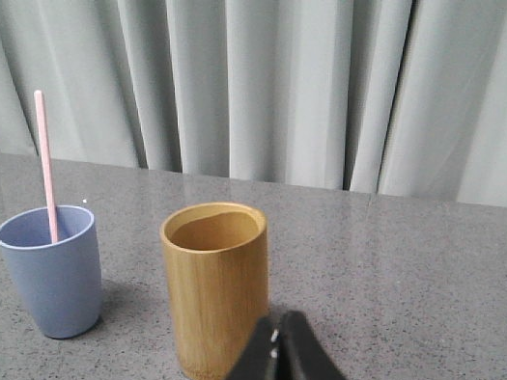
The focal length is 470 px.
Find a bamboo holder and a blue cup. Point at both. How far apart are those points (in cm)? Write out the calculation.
Bamboo holder: at (214, 290), depth ≈ 33.9 cm
Blue cup: at (51, 271), depth ≈ 39.1 cm
Offset across the image ≈ 14.0 cm
Depth offset = 39.1 − 33.9 = 5.2 cm
Straight-line distance = √(offset across the image² + depth offset²) = √(14.0² + 5.2²) = 14.9 cm
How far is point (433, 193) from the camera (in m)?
0.73
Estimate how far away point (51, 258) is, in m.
0.39
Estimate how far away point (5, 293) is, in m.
0.50
